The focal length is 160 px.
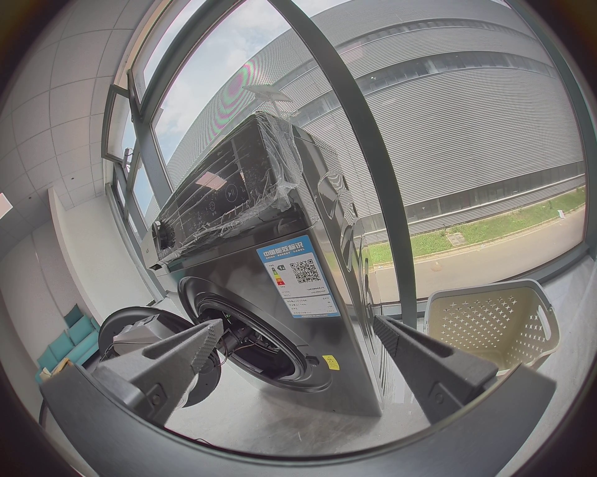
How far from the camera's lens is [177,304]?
1.450ft

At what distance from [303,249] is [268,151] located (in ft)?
0.32

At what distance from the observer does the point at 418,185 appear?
52.6 cm

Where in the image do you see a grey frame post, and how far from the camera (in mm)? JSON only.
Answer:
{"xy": [389, 186], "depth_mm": 436}

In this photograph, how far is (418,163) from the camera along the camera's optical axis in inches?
19.24

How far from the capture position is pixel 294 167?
0.478ft

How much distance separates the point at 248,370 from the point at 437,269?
896 millimetres

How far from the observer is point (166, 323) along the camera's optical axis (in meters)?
0.37

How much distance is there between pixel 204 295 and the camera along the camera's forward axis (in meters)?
0.32

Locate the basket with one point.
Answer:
[492, 316]

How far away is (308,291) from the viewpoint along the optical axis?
181 millimetres

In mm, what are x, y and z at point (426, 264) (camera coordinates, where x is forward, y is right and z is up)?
(634, 606, -122)

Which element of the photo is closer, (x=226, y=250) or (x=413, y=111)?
(x=226, y=250)

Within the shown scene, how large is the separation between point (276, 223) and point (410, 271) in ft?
1.87

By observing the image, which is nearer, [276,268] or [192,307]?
[276,268]

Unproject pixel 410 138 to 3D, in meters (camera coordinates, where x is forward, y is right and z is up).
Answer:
(0.456, 0.409, 0.366)

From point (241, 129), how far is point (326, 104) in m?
0.61

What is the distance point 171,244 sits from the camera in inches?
10.05

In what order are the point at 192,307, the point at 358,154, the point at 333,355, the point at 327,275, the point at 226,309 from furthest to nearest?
the point at 358,154, the point at 192,307, the point at 226,309, the point at 333,355, the point at 327,275
